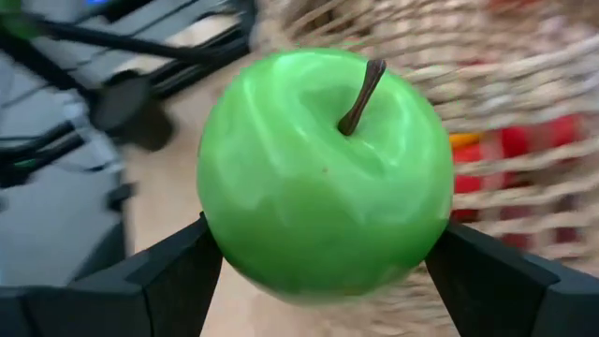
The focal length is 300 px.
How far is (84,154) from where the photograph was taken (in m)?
0.590

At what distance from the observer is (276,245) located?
0.074 metres

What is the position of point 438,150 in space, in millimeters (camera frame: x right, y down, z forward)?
(37, -5, 80)

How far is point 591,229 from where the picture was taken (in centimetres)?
16.1

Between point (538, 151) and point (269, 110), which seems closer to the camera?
point (269, 110)

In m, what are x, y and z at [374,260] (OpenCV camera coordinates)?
(0.019, 0.022, 0.073)

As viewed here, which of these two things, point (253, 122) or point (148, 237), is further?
point (148, 237)

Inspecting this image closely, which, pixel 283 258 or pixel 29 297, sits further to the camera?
pixel 283 258

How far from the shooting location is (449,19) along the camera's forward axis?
1.197 ft

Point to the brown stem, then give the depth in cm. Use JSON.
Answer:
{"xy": [363, 95], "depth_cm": 7.6}

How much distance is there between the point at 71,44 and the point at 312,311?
0.520m

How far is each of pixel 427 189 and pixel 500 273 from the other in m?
0.025

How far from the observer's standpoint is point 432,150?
0.079 metres

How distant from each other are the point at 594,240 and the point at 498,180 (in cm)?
6.9

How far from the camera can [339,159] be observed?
0.070 metres

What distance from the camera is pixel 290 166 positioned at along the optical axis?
0.227 feet

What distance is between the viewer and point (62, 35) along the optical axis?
17.21 inches

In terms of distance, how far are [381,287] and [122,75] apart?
21.82 inches
